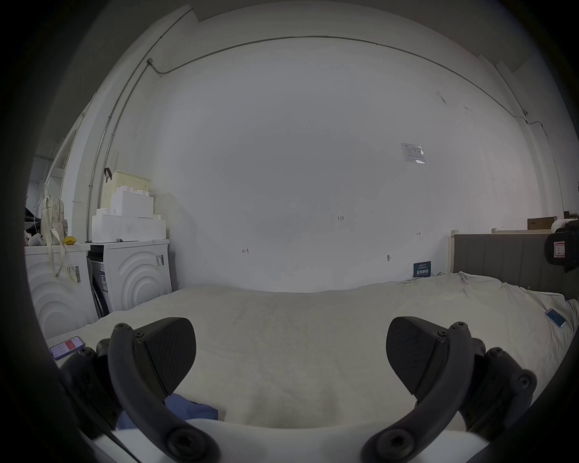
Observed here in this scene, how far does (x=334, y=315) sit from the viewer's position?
67.2 cm

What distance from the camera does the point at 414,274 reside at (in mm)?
1034

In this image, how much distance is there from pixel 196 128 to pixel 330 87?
3.942ft

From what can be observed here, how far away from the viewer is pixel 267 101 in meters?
1.15

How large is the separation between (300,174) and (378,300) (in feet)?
2.92

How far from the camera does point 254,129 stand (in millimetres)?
1150

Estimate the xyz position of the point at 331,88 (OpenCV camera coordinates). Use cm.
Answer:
(35.0, -120.5, 110.9)

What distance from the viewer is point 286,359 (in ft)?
1.31

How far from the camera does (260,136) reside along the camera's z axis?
45.10 inches

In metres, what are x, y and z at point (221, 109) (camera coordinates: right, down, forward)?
(-0.587, -1.050, 1.180)

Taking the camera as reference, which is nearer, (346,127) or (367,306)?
(367,306)

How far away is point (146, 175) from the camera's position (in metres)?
1.24

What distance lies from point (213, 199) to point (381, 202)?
118.1 cm

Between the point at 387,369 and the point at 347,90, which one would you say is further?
the point at 347,90

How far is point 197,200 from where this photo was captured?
1184 mm

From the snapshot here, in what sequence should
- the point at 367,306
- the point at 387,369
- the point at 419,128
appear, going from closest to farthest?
the point at 387,369 < the point at 367,306 < the point at 419,128

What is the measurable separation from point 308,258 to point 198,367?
880mm

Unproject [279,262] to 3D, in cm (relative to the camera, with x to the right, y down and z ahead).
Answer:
(-6.5, 20.0, 112.0)

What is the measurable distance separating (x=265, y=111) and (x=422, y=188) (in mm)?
1350

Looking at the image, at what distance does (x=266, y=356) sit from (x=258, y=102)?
1.60 metres

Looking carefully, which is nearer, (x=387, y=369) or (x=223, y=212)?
(x=387, y=369)

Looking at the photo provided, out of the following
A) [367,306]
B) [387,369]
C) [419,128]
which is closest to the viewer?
[387,369]

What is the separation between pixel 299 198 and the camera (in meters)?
1.12
